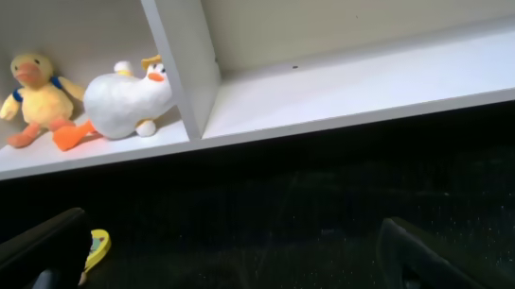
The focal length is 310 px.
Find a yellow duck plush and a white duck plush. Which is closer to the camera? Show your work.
Yellow duck plush: at (43, 100), depth ≈ 43.1 cm
White duck plush: at (127, 100), depth ≈ 34.0 cm
Comparison: 34.0 < 43.1
Answer: white duck plush
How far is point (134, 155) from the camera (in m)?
0.341
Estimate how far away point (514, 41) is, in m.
0.357
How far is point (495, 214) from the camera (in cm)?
26.6
